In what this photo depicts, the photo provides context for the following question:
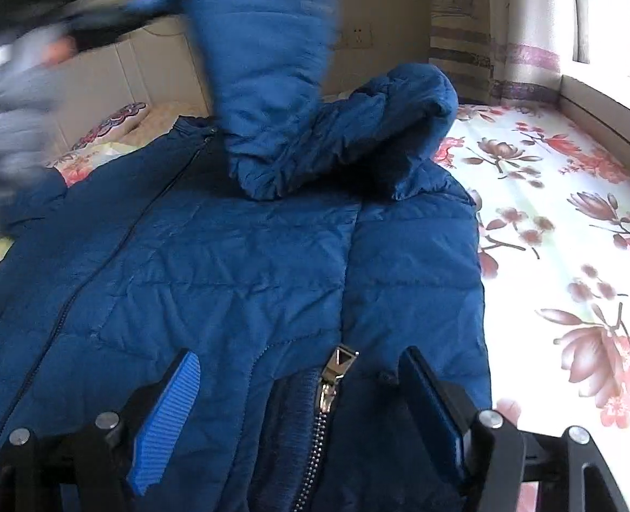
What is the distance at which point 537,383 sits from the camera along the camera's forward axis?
0.126m

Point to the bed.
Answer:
(598, 259)

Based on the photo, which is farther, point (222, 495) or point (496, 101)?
point (496, 101)

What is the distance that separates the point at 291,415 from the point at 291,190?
0.153 m

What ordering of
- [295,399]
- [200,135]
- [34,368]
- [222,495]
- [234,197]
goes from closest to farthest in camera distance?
1. [222,495]
2. [295,399]
3. [34,368]
4. [234,197]
5. [200,135]

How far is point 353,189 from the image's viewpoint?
0.725ft

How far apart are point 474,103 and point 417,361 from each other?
2.717 feet

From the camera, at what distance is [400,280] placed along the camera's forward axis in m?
0.158

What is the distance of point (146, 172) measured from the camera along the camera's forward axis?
1.143 ft

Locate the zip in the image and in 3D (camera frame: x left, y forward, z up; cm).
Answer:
[327,389], at (-0.5, 12.6, -5.3)

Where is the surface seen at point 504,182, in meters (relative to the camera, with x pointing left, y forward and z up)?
(-0.166, 0.255, 0.066)

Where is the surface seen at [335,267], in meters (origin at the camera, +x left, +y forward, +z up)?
(-0.010, 0.173, -0.006)

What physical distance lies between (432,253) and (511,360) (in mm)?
70

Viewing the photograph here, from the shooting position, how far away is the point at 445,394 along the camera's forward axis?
0.085 metres

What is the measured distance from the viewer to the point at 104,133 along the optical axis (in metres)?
0.889

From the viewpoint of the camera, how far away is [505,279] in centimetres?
17.6

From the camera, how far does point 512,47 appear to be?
1.138ft

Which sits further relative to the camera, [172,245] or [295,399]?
[172,245]

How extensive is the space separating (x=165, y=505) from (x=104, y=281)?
16.1 cm
